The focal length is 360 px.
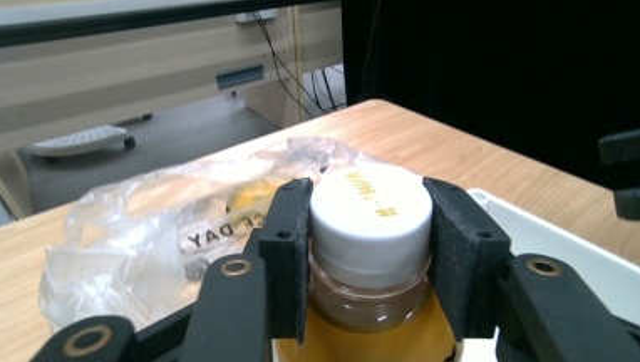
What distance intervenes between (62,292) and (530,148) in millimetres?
1476

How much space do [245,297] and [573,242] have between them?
0.925ft

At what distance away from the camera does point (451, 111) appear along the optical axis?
5.153 feet

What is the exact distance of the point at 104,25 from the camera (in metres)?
0.931

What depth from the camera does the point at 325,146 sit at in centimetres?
38.0

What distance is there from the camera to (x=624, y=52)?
3.324 feet

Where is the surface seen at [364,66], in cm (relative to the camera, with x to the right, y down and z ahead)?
(18.7, -48.1, 152.9)

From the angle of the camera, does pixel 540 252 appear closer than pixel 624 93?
Yes

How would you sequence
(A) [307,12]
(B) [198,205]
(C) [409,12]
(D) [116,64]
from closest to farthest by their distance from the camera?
(B) [198,205]
(D) [116,64]
(C) [409,12]
(A) [307,12]

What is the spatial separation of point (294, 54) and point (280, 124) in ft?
1.413

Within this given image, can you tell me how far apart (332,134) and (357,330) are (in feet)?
1.686

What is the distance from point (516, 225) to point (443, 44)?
1.375 meters

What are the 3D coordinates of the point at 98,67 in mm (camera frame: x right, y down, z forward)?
(-754, -384, 1254)

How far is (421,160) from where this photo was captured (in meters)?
0.514

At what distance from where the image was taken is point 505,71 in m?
1.311

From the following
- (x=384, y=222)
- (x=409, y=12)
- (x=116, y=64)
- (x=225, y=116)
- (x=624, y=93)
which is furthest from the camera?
(x=225, y=116)

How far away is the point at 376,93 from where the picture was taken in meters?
1.565

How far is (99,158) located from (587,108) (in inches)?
80.19

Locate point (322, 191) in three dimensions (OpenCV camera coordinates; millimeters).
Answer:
(1, 3, 93)

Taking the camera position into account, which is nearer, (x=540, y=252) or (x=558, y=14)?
(x=540, y=252)

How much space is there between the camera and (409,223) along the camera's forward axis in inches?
3.24

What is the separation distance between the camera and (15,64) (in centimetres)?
112.6

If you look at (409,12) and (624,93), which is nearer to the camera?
(624,93)
